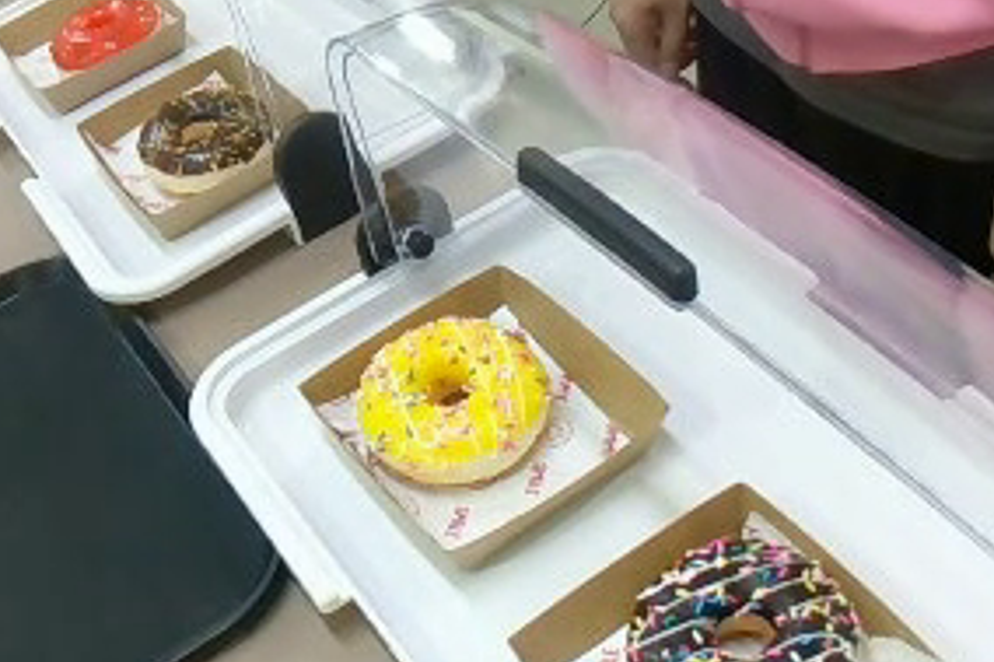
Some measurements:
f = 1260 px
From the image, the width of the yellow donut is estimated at four inches.
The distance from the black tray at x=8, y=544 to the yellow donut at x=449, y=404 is ten inches.
